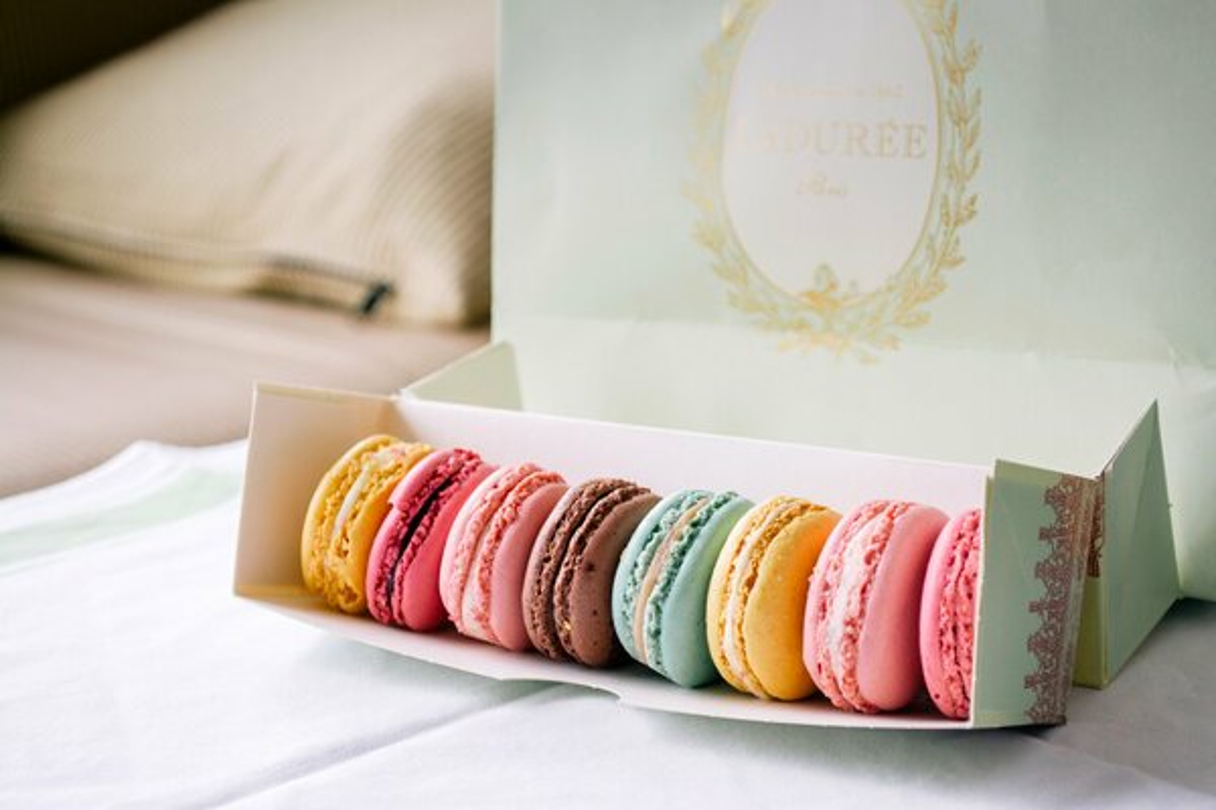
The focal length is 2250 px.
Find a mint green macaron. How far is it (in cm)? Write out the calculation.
Pixel: (673, 584)
Edges: (655, 671), (694, 491)
Span in pixels = √((694 - 655)² + (671 - 491)²) = 184 px
True span ≈ 4.4 cm
Distance = focal length × true span / span in pixels = 2250 × 4.4 / 184 = 53.8 cm
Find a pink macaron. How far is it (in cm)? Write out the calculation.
Pixel: (870, 606)
Edges: (850, 709), (890, 501)
Span in pixels = √((890 - 850)² + (709 - 501)²) = 212 px
True span ≈ 4.8 cm
Distance = focal length × true span / span in pixels = 2250 × 4.8 / 212 = 50.9 cm
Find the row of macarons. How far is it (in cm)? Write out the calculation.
Pixel: (653, 576)
Edges: (307, 521), (969, 624)
Span in pixels = √((969 - 307)² + (624 - 521)²) = 670 px
True span ≈ 16.0 cm
Distance = focal length × true span / span in pixels = 2250 × 16.0 / 670 = 53.7 cm
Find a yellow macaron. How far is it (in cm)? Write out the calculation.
Pixel: (767, 596)
Edges: (750, 691), (783, 497)
Span in pixels = √((783 - 750)² + (691 - 497)²) = 197 px
True span ≈ 4.6 cm
Distance = focal length × true span / span in pixels = 2250 × 4.6 / 197 = 52.5 cm
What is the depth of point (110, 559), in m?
0.639
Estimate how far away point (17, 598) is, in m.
0.609
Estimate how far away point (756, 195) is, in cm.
66.4
